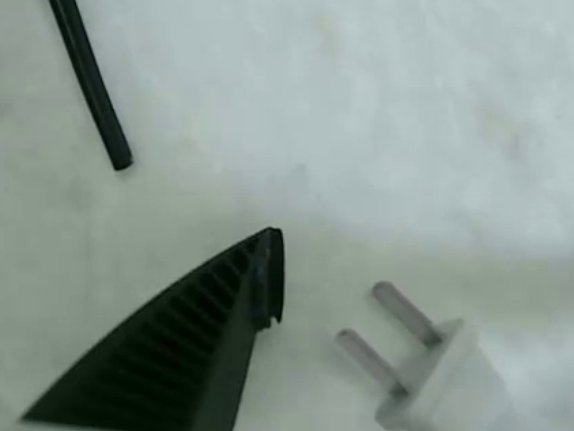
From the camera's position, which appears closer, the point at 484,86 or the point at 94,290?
the point at 484,86

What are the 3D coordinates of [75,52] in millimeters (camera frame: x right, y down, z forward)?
(-40, -31, 117)

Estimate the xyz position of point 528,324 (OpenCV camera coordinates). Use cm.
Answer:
(4.8, 2.2, 12.4)

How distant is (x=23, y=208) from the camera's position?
13.3 centimetres

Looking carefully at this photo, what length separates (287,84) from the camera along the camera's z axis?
11.8 centimetres

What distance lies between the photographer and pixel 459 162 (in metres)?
0.118

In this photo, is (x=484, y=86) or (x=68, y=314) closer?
(x=484, y=86)

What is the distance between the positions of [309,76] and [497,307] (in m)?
0.059

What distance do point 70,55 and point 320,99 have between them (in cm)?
4.9

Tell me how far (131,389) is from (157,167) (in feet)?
0.163

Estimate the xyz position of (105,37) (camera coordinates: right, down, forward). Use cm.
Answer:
(-3.6, -3.5, 12.1)

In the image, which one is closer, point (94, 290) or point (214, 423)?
point (214, 423)

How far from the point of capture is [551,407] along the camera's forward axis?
12.8 centimetres

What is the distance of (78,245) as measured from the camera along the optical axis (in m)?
0.133

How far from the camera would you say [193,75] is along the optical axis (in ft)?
0.395

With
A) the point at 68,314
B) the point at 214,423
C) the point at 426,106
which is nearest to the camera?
the point at 214,423

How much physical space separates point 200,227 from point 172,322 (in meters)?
0.030

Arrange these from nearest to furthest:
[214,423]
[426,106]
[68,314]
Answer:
[214,423]
[426,106]
[68,314]

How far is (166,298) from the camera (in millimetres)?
107

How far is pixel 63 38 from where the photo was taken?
117mm

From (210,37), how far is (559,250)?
0.260 feet

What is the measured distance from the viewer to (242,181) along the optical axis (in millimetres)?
125

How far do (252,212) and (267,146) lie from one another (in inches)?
0.56
